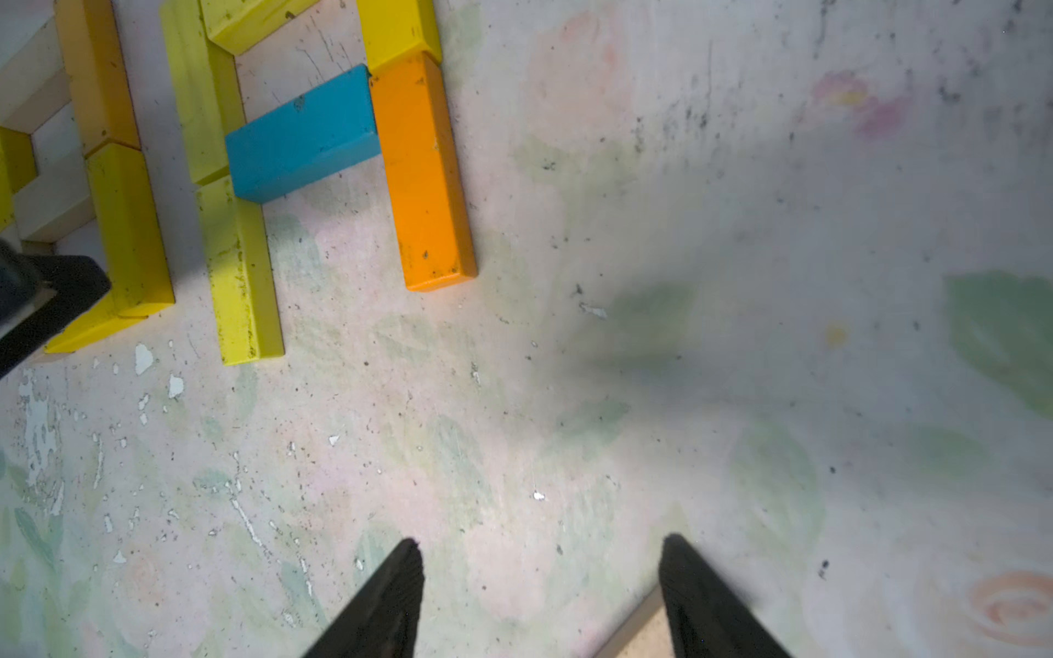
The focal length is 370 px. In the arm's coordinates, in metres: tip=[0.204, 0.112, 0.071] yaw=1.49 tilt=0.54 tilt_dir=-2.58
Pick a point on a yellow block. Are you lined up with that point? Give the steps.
Yellow block: at (232, 217)
Going straight down, the gripper lands at: (584, 464)
Offset right in the picture ~ -0.183 m
Offset up in the picture ~ 0.106 m
Picture right, in the arm's axes = (cos(yaw), sin(yaw)) = (cos(1.49), sin(1.49)) = (0.081, 0.997)
Picture up, in the arm's axes = (-sin(yaw), cos(yaw)) = (-0.997, 0.081)
Move = offset right * picture right + offset up * picture up = -0.183 * (0.081, 0.997) + 0.106 * (-0.997, 0.081) = (-0.121, -0.174) m
New position = tip + move = (0.204, 0.112) + (-0.121, -0.174) = (0.083, -0.062) m
Distance to move = sqrt((-0.121)**2 + (-0.174)**2) = 0.212 m
Lined up (within 0.02 m)? 0.212 >= 0.02, so no
